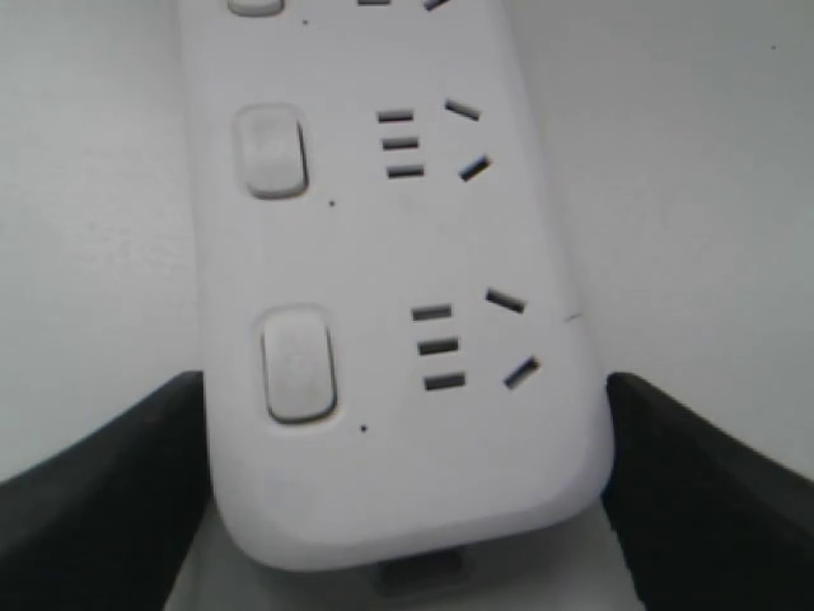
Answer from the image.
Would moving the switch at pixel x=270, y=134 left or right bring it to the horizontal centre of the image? Right
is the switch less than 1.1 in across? Yes
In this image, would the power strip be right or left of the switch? Right
